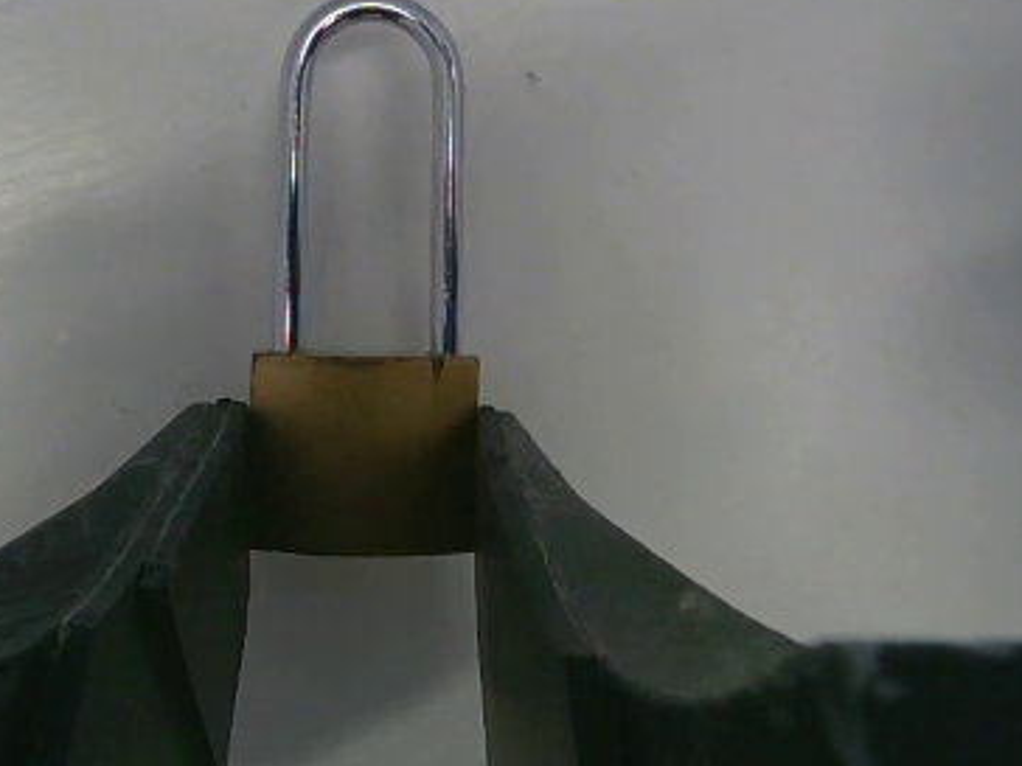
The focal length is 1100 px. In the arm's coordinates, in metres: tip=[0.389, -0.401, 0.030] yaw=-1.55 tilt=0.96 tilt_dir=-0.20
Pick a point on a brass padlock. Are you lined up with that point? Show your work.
Brass padlock: at (363, 436)
Spot straight below the gripper: (363, 424)
Error right in the image ≈ -0.003 m
Error up in the image ≈ -0.001 m
Image right, in the arm's axes = (cos(yaw), sin(yaw)) = (cos(-1.55), sin(-1.55)) = (0.021, -1.000)
Image up, in the arm's axes = (-sin(yaw), cos(yaw)) = (1.000, 0.021)
Move = error right * image right + error up * image up = -0.003 * (0.021, -1.000) + (-0.001) * (1.000, 0.021) = (-0.001, 0.003) m
Goal = tip + move = (0.389, -0.401) + (-0.001, 0.003) = (0.388, -0.398) m
Length of the move = sqrt((-0.001)^2 + 0.003^2) = 0.003 m
Lined up (within 0.02 m)? 0.003 < 0.02, so yes
